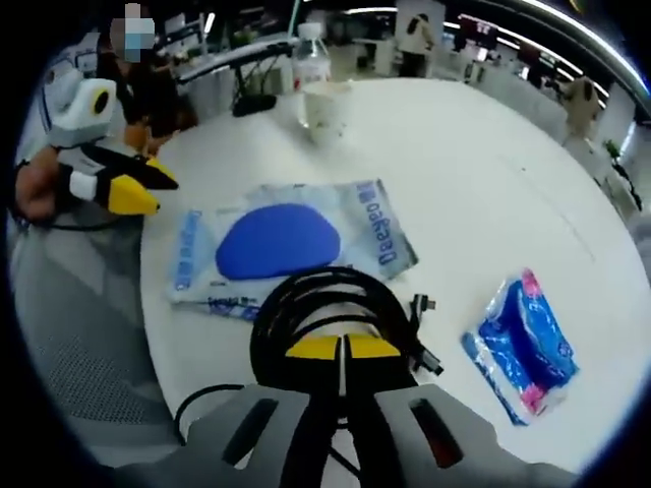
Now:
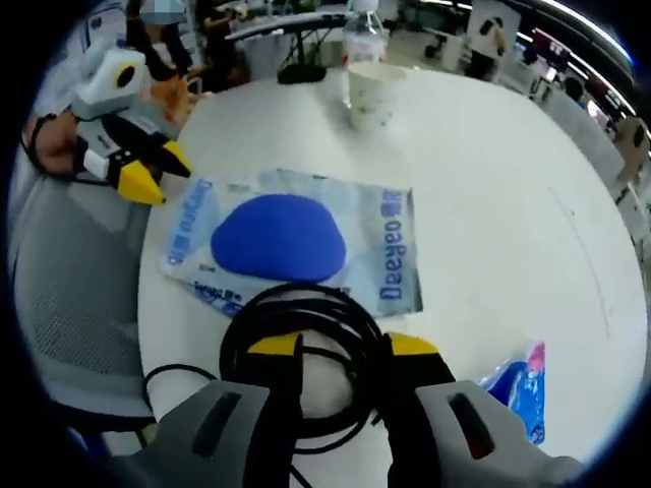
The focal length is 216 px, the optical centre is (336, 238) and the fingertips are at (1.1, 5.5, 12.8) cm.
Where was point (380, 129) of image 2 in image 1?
[339, 139]
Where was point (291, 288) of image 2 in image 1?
[302, 276]
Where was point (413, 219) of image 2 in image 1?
[388, 198]
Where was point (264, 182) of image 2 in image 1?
[251, 198]
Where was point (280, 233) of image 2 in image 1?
[278, 236]
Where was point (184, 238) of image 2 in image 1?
[187, 263]
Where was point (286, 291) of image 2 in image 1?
[298, 280]
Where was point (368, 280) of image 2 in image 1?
[366, 255]
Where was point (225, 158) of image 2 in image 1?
[205, 189]
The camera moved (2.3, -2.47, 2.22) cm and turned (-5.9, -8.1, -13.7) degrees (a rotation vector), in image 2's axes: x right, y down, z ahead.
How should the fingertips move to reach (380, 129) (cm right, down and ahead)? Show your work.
Match in image 1: (339, 139)
Lens distortion: too large to triangulate
Depth by eye ~ 23.2 cm
Right of the camera ~ 5.3 cm
Down from the camera ~ -13.0 cm
From the fingertips = (right, down, depth) - fingertips = (5.3, -13.0, 23.2) - (1.1, 5.5, 12.8) = (4.2, -18.5, 10.4) cm
Between the fingers? no
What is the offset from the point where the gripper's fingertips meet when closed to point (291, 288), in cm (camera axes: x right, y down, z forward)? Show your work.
Match in image 1: (302, 276)
Lens distortion: small
Corrected for the turn = (302, 276) rotated by (5.9, 8.1, 13.7) degrees = (328, 248)
Parallax in y = 248 - 288 = -40 px
Pixels from centre = 248 - 238 = 10 px
Depth = (focal length * move down - pixels from centre * move ahead) / parallax = (216 * (-2.47) - 10 * 2.22) / (-40) = (-533.52 - 22.2) / (-40) = -555.72 / (-40) = 13.9 cm
Right of the camera = (x - centre x) * depth / focal length = (291 - 336) * 13.9 / 216 = -2.9 cm
Down from the camera = (y - centre y) * depth / focal length = (288 - 238) * 13.9 / 216 = 3.2 cm
From the fingertips = (right, down, depth) - fingertips = (-2.9, 3.2, 13.9) - (1.1, 5.5, 12.8) = (-4.0, -2.3, 1.1) cm
Between the fingers? no
